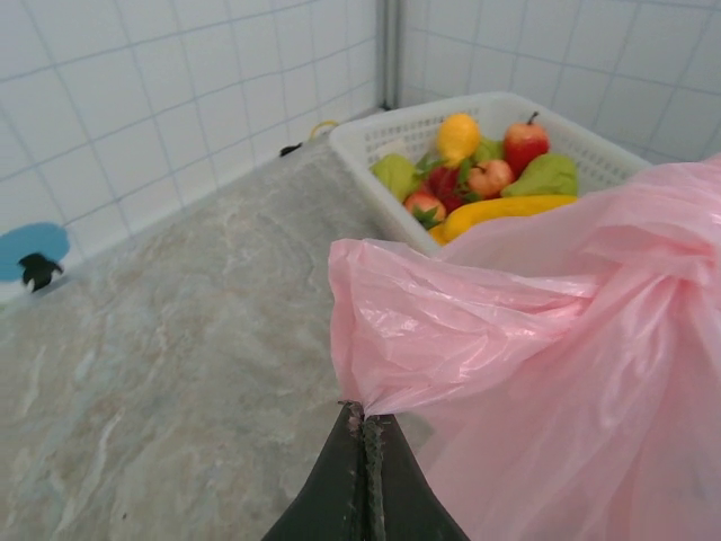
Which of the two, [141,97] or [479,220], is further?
[141,97]

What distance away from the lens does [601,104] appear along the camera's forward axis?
62.6 cm

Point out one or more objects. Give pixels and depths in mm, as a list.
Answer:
- basket (372,140): 526 mm

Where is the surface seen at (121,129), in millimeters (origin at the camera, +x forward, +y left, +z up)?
(506, 275, 166)

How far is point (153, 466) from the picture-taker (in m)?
0.34

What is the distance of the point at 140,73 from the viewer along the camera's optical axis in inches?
19.51

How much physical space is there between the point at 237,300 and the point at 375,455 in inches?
16.15

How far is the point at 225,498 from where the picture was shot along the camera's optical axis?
317mm

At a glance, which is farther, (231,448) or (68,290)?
(68,290)

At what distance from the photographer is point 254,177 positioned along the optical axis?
65.8 centimetres

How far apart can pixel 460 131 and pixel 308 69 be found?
0.30 m

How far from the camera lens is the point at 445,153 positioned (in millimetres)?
515

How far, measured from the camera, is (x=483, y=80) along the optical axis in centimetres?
72.0

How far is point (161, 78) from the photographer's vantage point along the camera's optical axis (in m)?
0.52

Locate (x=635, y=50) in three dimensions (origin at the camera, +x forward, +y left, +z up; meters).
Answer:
(0.566, -0.359, 0.288)

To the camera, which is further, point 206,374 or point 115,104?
point 115,104

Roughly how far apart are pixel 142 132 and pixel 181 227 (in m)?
0.12

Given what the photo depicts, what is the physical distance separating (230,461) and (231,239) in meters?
0.28
